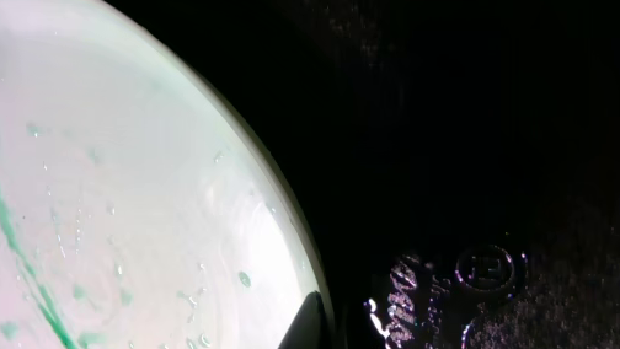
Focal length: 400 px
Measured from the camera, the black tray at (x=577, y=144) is 8 centimeters away.
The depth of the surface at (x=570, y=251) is 9 centimeters.
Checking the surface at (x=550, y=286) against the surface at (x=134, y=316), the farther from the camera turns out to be the surface at (x=134, y=316).
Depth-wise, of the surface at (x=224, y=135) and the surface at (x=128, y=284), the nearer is the surface at (x=224, y=135).
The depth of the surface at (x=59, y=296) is 13 centimeters.
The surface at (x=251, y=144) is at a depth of 10 centimeters.
